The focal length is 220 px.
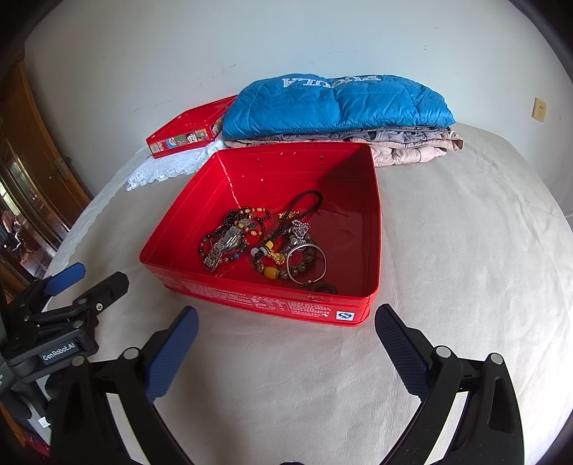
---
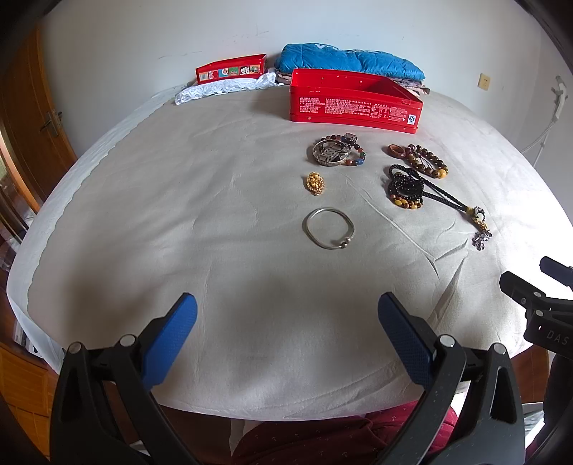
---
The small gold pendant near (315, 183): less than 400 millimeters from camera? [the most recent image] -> Yes.
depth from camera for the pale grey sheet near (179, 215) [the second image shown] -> About 220 millimeters.
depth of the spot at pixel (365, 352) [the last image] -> About 132 millimeters.
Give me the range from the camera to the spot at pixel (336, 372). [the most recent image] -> About 125 millimeters.
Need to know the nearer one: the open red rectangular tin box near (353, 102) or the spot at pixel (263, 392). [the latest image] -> The spot at pixel (263, 392).
